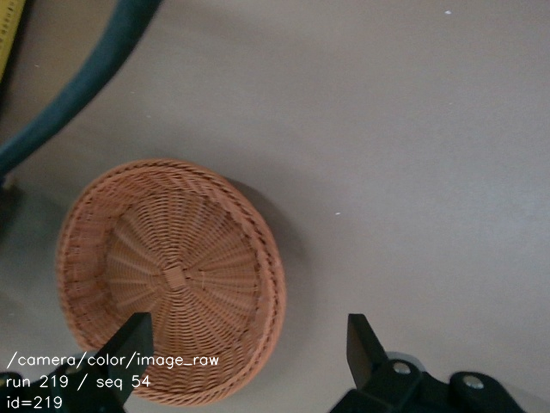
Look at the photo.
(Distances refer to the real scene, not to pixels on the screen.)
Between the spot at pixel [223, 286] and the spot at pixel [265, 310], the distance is 0.066 metres.
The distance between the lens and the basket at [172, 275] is 0.421 metres.
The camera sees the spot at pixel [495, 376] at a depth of 0.366 metres.
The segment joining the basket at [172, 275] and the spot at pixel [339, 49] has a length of 0.334 metres.
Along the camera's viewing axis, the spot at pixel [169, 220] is 0.417 metres out.
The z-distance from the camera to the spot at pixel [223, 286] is 0.406 metres.
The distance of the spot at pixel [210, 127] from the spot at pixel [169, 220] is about 0.126 metres.
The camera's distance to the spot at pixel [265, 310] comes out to 0.370 metres.
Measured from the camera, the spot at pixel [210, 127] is 0.408 metres away.
